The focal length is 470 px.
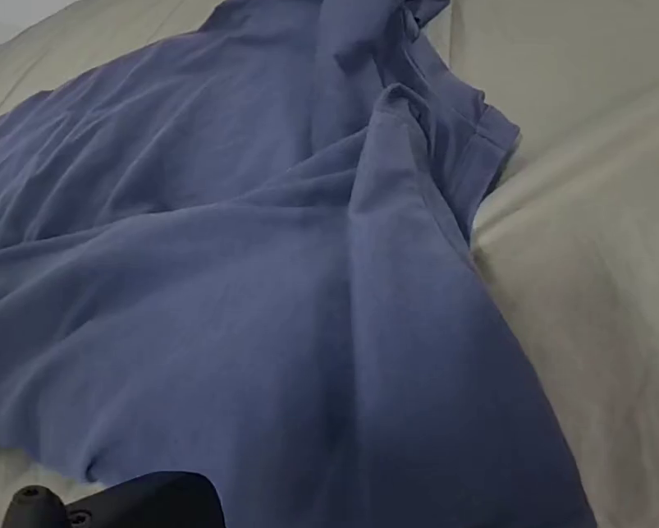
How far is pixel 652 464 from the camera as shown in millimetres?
110

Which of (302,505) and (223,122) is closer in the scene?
(302,505)

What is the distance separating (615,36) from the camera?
8.66 inches

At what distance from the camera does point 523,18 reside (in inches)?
10.15

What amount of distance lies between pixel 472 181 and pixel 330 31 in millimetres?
120

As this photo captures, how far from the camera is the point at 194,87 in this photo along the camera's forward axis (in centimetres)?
31.8

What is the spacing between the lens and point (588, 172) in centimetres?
17.6

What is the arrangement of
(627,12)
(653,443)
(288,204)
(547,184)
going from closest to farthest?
(653,443), (547,184), (288,204), (627,12)

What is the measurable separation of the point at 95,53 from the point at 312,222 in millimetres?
489

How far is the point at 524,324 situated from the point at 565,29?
0.20 metres

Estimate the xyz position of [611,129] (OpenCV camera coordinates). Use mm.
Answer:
(129, -65, 184)

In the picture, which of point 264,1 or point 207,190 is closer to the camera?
point 207,190

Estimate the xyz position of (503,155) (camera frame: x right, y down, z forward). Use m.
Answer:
(0.074, -0.048, 0.188)

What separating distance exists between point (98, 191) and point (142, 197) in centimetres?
4.6

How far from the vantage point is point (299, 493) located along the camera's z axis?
0.460 ft

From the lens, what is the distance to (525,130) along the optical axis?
0.20 m

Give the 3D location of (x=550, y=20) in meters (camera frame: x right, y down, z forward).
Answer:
(0.132, -0.160, 0.249)

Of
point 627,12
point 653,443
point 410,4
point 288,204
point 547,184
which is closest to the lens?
point 653,443

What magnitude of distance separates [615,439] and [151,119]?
329 mm

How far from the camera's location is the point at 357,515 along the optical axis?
0.13 m

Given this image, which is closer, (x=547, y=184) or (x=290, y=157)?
(x=547, y=184)

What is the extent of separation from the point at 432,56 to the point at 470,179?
0.11 m

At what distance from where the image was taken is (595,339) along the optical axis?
13.9 cm
